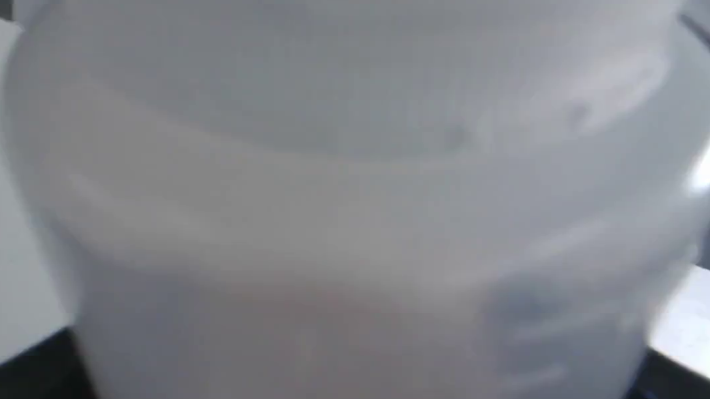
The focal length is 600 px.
(1) Please tell me the depth of the surface at x=33, y=240 as seen from the camera. Measure in centimeters. Leave out the unit.
Solution: 29.5
(2) Which object has the greater depth, the surface at x=30, y=252 or the surface at x=3, y=54?
Solution: surface at x=3, y=54
(3) Tell me the distance from the camera to the surface at x=19, y=209. Measure in centimeters. Leave out the unit.
Solution: 30.2
(4) What is the distance between the surface at x=19, y=209 and the surface at x=3, y=54, measured point to point (centimeters)? Leave out the unit.
Solution: 11.0
(5) Could you check if the surface at x=17, y=340 is closer to the camera than 10 cm?
Solution: no
(6) Can you tell me which is farther away, the surface at x=703, y=308 or the surface at x=1, y=238?
Solution: surface at x=703, y=308
